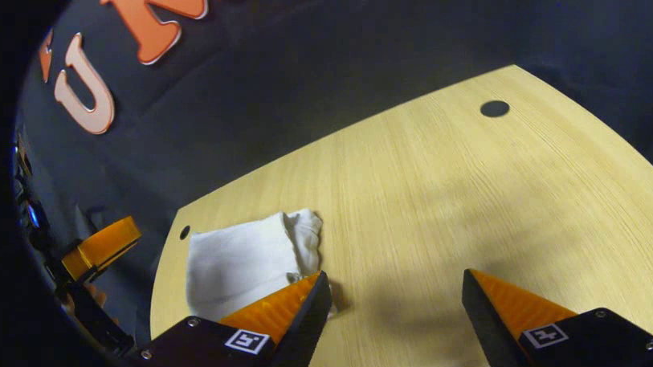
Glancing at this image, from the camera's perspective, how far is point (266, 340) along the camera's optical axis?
0.260 feet

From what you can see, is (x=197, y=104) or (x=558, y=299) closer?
(x=558, y=299)

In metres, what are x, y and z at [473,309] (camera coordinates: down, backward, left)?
(0.079, -0.106, -0.072)

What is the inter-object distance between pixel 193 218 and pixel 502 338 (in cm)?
89.0

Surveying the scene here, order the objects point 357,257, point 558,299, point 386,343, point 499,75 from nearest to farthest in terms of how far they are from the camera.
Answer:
point 558,299 → point 386,343 → point 357,257 → point 499,75

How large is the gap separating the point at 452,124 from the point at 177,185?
0.817m

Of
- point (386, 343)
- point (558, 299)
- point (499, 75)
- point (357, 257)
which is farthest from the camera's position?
point (499, 75)

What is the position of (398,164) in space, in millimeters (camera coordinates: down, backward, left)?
(-36, -418, -121)

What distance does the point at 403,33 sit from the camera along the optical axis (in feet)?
1.312

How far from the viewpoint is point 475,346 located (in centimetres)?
17.4

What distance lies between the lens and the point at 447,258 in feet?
0.862

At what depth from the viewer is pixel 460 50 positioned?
0.420 m

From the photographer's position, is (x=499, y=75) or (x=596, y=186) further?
(x=499, y=75)

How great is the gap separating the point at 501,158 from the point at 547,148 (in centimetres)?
7.4

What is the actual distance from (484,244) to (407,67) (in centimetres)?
42.2

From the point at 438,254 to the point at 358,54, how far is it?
42.8 cm

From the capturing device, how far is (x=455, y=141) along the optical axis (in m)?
0.379

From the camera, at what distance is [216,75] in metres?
0.477

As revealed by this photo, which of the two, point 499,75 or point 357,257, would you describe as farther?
point 499,75

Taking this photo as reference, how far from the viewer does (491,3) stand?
1.016 ft

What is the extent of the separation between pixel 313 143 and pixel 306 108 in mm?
116

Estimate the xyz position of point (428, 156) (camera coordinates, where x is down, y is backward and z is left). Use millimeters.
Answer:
(-50, -393, -165)

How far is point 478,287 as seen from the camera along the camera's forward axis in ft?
0.354
